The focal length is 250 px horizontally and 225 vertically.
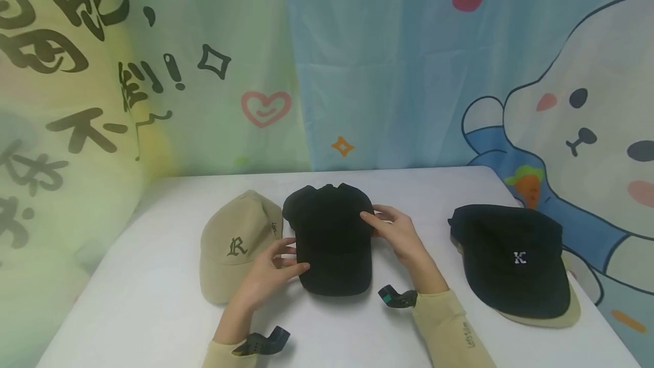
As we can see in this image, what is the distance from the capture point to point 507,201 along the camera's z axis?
0.62 meters

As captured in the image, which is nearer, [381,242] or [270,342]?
[270,342]

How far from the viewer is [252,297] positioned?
382mm

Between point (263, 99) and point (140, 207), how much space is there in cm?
44.3

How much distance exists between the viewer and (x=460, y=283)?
19.68 inches

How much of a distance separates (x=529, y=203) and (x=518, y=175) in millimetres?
87

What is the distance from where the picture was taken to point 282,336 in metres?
0.39

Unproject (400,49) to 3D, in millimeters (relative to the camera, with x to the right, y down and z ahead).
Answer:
(155, -284, 477)

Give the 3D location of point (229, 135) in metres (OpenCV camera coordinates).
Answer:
(-0.235, -0.145, 0.670)

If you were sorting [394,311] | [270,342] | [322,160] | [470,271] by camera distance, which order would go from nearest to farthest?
[270,342] < [394,311] < [470,271] < [322,160]

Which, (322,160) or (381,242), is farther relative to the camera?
(322,160)

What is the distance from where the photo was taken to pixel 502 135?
618 mm

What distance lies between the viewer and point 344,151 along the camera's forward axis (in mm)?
685

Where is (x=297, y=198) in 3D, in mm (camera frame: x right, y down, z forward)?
(-44, 34, 541)

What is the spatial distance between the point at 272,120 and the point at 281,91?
0.09 metres

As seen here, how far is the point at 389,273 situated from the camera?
507mm

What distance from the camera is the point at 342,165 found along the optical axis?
2.404 feet

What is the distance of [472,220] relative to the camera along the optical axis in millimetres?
545

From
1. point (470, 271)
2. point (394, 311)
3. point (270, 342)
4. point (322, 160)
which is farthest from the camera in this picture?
point (322, 160)

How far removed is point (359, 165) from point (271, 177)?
0.879 feet

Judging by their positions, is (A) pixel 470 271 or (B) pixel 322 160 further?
(B) pixel 322 160

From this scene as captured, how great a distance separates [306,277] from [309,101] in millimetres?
415

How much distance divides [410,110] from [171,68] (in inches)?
20.92
